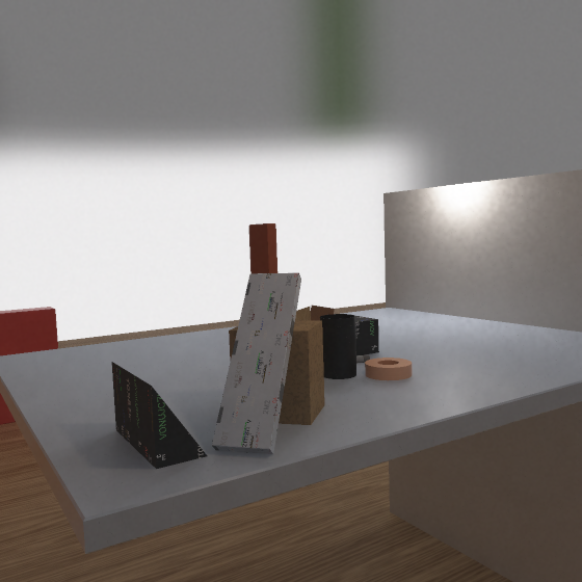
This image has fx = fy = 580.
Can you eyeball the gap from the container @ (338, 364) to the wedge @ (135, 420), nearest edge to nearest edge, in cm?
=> Approximately 27.7 centimeters
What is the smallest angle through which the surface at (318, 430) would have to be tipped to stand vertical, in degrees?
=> Approximately 90°
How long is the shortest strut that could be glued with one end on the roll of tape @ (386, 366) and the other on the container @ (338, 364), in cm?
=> Approximately 1.3 centimeters
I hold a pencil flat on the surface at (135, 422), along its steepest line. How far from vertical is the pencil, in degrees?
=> Approximately 0°
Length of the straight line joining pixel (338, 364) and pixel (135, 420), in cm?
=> Approximately 35.2 centimeters
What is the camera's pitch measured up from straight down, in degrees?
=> Approximately 85°
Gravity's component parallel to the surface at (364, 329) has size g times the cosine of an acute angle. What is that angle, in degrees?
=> Approximately 0°
